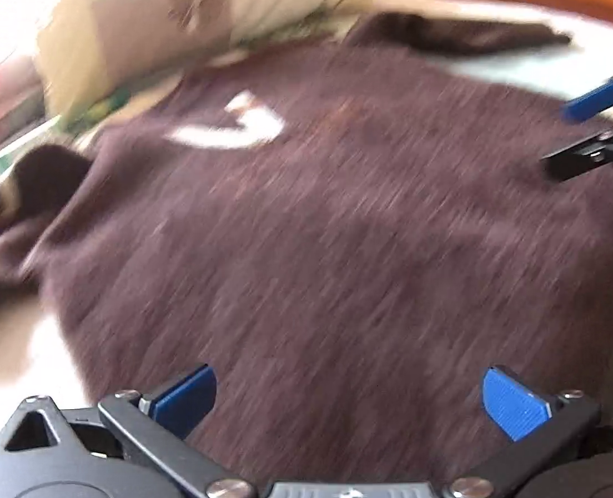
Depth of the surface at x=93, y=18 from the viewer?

20.5 in.

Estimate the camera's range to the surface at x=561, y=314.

6.4 in.

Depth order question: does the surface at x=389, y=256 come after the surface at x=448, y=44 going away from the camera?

No.

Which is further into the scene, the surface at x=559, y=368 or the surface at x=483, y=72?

The surface at x=483, y=72.

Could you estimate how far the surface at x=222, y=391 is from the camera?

6.7 in.

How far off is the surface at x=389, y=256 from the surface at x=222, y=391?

4.2 in.

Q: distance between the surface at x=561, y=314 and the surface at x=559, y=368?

1.1 in.

